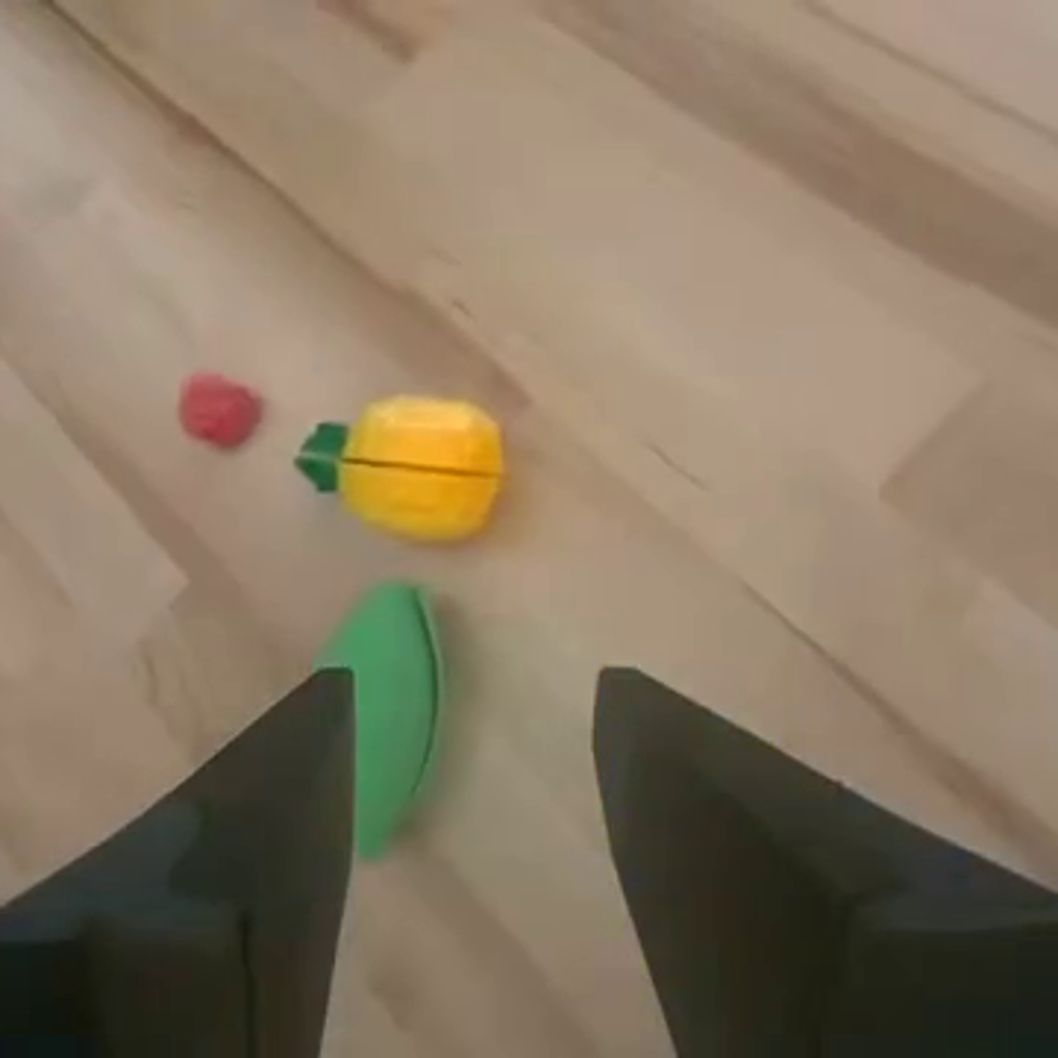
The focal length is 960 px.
| the yellow toy pineapple est. width (centimeters) | 4.4 |
